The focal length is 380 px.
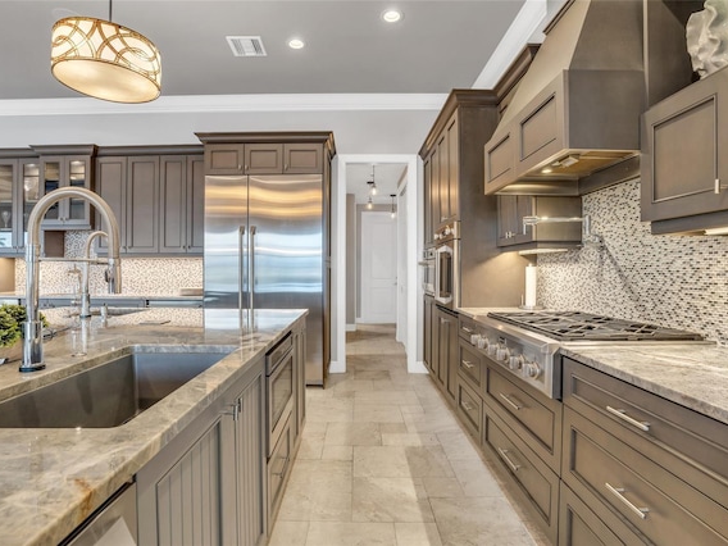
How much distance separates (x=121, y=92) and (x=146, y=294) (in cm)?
272

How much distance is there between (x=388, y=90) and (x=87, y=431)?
4419 mm

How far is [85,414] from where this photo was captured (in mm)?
1179

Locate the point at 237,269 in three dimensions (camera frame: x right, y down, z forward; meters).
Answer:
(-1.28, -0.03, 3.86)

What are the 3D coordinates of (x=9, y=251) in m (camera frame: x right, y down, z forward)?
(-4.02, -0.24, 4.26)

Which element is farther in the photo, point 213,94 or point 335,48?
point 213,94

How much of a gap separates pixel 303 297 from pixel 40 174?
329 cm

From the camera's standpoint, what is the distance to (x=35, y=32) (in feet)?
10.5

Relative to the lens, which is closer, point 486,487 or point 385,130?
point 486,487

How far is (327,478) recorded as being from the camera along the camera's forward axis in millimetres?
2235

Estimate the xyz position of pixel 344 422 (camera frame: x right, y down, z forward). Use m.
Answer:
(-0.16, 1.19, 3.05)

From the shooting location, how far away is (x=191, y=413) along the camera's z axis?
31.3 inches

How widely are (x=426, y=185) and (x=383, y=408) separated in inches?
95.9

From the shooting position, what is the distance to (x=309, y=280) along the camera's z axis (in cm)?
387

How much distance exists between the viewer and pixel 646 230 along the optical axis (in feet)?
6.18

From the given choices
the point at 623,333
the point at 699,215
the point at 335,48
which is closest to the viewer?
the point at 699,215

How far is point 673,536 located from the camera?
3.29 ft

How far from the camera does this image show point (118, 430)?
68 cm

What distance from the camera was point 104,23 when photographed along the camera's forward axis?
1.73 m

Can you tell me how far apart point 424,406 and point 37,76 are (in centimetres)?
513

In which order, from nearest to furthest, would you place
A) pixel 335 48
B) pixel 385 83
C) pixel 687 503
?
pixel 687 503, pixel 335 48, pixel 385 83

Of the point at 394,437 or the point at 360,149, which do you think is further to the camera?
the point at 360,149

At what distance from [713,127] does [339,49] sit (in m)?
3.08
